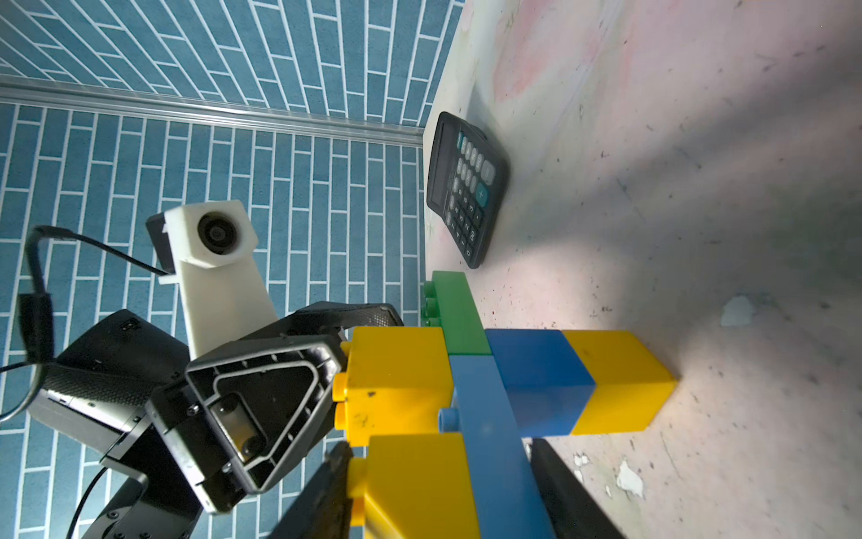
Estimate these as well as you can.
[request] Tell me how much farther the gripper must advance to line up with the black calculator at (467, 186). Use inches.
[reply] 10.9 in more.
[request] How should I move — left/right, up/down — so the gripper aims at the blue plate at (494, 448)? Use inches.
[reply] Approximately 0.6 in right and 0.4 in up.
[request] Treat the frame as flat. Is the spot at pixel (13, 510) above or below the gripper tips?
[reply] The spot at pixel (13, 510) appears below the gripper tips in the frame.
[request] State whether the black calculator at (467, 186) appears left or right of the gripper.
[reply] Looks like right.
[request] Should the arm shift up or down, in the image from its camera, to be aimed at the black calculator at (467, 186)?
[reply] Up from the camera's view.
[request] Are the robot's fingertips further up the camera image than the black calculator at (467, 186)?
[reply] No.
